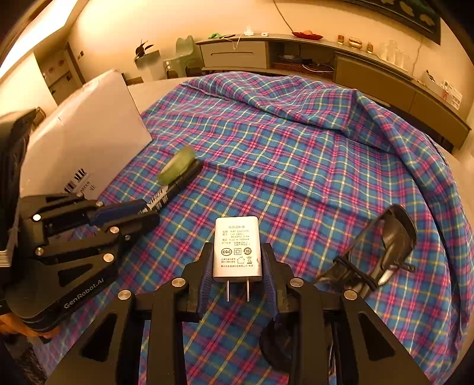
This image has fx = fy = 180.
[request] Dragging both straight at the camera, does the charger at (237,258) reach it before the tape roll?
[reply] yes
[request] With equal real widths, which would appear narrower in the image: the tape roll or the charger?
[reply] the tape roll
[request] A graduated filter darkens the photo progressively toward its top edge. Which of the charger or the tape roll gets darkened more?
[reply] the tape roll
